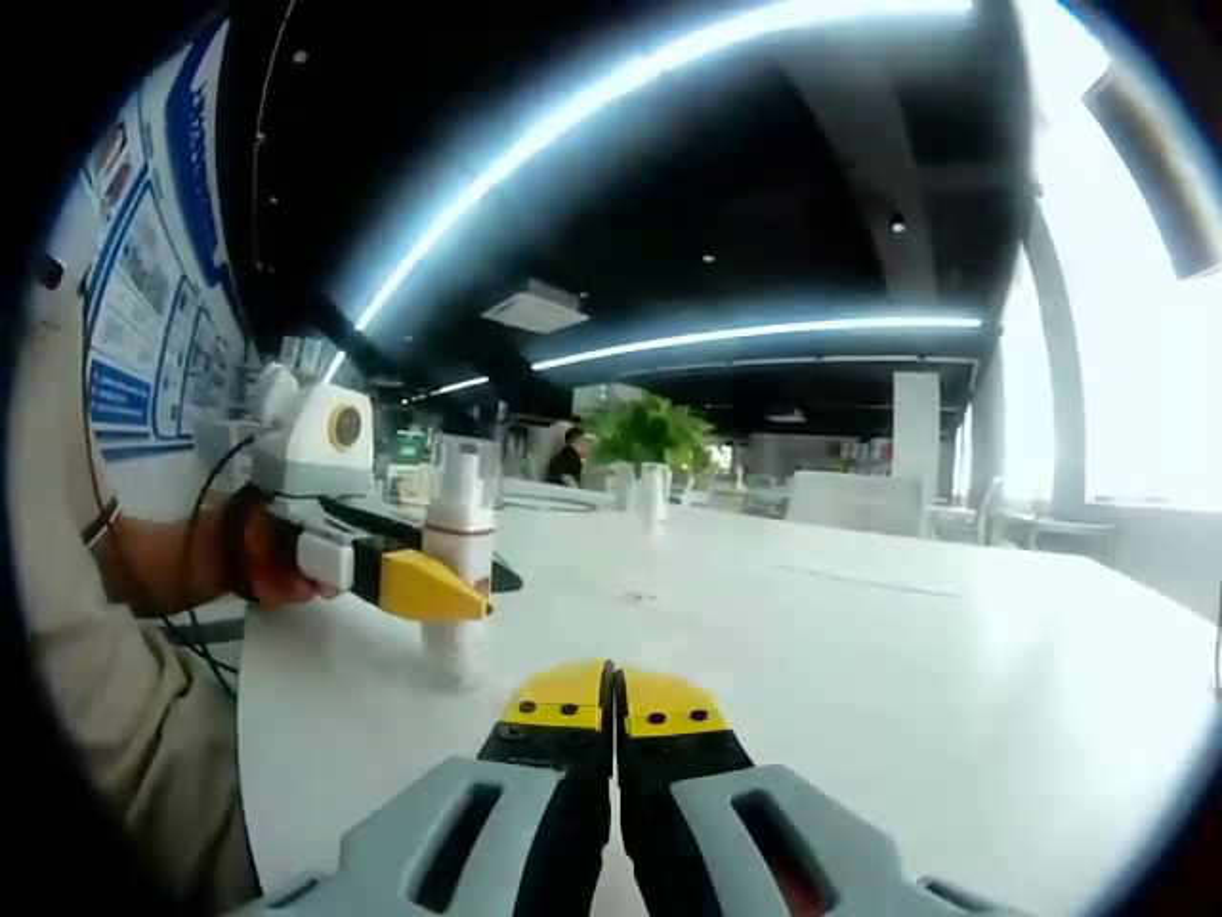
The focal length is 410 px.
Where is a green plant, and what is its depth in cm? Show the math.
Location: (638, 430)
Edges: (588, 430), (708, 434)
Size in pixels = √((708 − 588)² + (434 − 430)²) = 120 px
Physical size ≈ 30.4 cm
Distance from the camera = focal length × physical size / size in pixels = 410 × 30.4 / 120 = 103.9 cm
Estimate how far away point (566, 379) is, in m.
5.705
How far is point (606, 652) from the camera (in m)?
0.236
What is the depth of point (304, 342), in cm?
378.8
